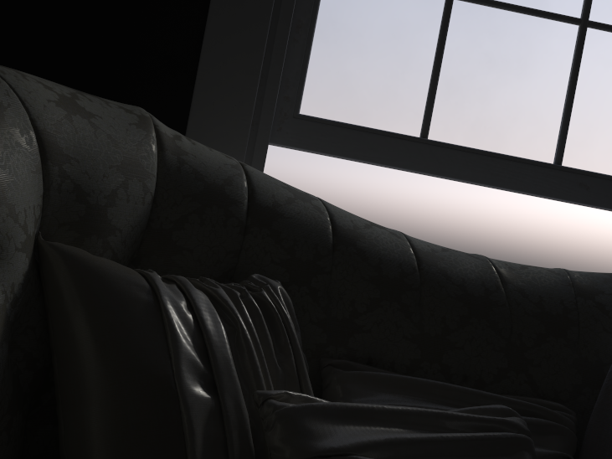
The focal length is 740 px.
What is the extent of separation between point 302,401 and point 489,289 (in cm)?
67

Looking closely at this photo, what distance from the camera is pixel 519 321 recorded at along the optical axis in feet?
5.49

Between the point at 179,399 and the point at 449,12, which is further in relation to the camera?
the point at 449,12

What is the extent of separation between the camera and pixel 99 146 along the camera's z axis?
52.6 inches

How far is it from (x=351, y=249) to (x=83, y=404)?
28.7 inches

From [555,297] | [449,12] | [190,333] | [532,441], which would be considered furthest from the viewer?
[449,12]

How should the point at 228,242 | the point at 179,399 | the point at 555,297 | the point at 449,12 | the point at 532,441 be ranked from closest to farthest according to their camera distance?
the point at 179,399
the point at 532,441
the point at 228,242
the point at 555,297
the point at 449,12

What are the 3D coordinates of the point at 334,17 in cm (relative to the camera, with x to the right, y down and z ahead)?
(9, -64, 226)

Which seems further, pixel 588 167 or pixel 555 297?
pixel 588 167

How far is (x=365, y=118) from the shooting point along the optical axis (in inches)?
89.5

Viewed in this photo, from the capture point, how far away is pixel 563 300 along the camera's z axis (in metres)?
1.73

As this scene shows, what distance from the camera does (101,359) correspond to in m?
1.11

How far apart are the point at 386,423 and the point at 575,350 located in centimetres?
67

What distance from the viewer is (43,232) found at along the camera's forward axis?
124 cm

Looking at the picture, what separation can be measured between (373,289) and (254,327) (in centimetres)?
36

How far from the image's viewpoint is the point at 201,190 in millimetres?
1519

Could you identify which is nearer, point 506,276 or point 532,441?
point 532,441

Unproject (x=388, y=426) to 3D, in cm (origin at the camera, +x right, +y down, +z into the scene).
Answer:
(13, 31, 119)

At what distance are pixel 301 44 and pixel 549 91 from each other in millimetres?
784

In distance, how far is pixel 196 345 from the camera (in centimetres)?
119

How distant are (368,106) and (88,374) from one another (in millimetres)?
1412

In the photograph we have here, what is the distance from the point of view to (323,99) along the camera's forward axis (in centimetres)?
226

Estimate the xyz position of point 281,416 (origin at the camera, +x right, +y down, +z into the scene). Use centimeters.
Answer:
(-4, 28, 111)
